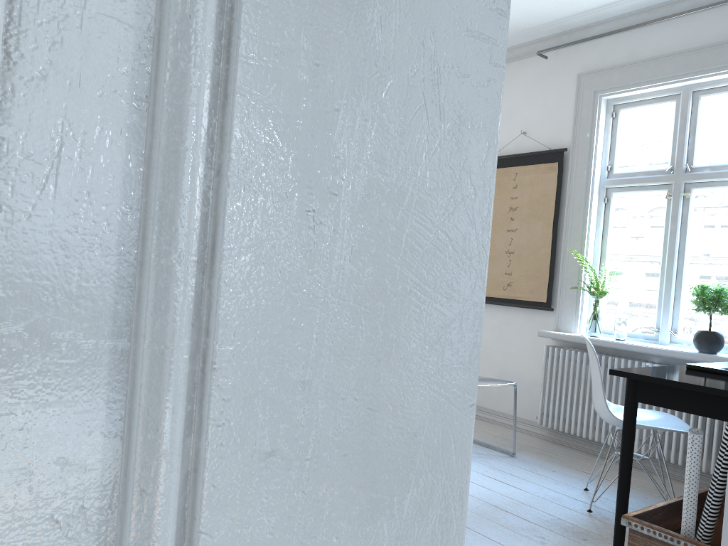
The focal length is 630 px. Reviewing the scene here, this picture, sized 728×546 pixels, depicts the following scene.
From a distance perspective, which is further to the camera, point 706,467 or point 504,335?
point 504,335

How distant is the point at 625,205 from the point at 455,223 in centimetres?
431

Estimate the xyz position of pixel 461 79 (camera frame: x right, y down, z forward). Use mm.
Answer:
(38, -80, 247)

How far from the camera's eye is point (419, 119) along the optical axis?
0.23 meters

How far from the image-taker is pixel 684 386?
2132 millimetres

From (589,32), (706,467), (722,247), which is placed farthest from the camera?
(589,32)

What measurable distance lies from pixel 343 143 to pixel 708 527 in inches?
87.7

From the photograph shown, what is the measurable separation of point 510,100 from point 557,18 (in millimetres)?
772

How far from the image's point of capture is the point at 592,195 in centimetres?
423

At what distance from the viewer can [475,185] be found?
26cm

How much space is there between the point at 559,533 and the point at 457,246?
279 cm

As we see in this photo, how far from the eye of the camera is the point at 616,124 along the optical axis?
4.23 m

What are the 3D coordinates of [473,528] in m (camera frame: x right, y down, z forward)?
(0.46, 1.03, 2.66)

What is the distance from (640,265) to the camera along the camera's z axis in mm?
4068

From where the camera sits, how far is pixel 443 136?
24cm

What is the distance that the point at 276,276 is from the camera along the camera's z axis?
20 cm

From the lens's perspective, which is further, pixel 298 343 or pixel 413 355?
pixel 413 355

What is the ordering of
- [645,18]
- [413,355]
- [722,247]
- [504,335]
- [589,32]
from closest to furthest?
[413,355]
[722,247]
[645,18]
[589,32]
[504,335]

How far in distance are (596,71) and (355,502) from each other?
4555mm

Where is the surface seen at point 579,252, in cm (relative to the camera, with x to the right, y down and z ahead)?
(146, -22, 426)

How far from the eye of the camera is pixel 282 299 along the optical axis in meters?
0.20

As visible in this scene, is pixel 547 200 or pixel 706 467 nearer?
pixel 706 467

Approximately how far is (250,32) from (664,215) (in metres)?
4.25
